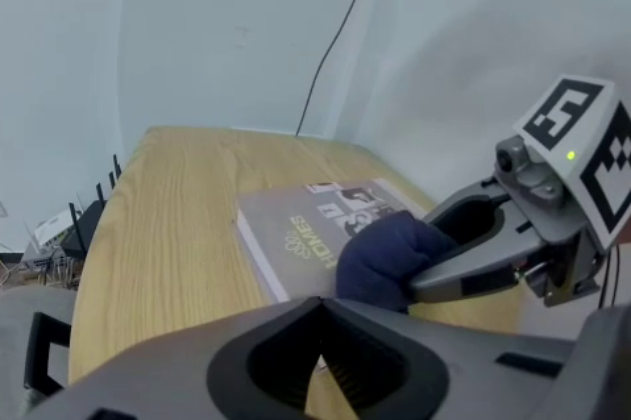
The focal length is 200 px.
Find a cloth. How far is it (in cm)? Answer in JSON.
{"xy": [387, 258], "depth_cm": 13.2}
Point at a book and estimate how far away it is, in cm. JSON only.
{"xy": [306, 228], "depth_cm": 18.9}
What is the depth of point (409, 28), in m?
0.47
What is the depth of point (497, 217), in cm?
11.2
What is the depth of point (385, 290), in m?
0.13
